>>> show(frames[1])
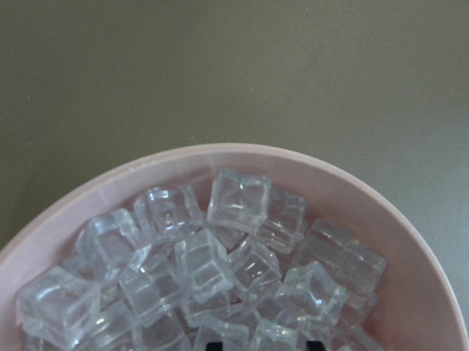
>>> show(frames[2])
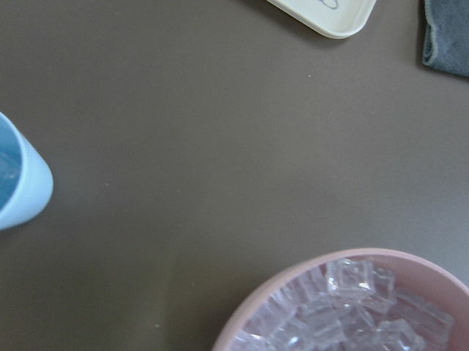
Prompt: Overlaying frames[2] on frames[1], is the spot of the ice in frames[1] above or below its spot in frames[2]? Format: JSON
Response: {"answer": "above"}

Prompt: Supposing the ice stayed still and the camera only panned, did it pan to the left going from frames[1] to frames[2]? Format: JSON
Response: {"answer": "yes"}

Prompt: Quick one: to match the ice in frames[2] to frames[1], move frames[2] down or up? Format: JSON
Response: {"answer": "up"}

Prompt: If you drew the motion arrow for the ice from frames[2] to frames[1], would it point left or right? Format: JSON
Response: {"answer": "left"}

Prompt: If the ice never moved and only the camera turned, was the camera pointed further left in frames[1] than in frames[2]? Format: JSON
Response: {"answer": "no"}

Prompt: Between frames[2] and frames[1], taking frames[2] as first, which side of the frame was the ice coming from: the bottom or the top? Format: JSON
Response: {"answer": "the bottom"}

